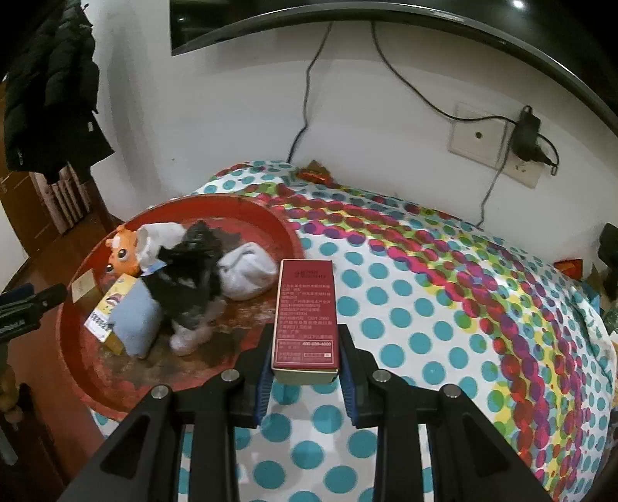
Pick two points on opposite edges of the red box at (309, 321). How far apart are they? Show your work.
Actual size ≈ 2.7 cm
Opposite edges: (275, 320), (337, 323)
Size in pixels = √((337 − 275)² + (323 − 320)²) = 62 px
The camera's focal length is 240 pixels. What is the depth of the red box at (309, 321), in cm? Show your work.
Depth = focal length × actual size / size in pixels = 240 × 2.7 / 62 = 10.5 cm
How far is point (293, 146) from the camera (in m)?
0.424
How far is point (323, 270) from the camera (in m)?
0.120
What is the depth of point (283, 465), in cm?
12.9
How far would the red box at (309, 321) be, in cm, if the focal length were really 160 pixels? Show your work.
Depth = focal length × actual size / size in pixels = 160 × 2.7 / 62 = 7.0 cm
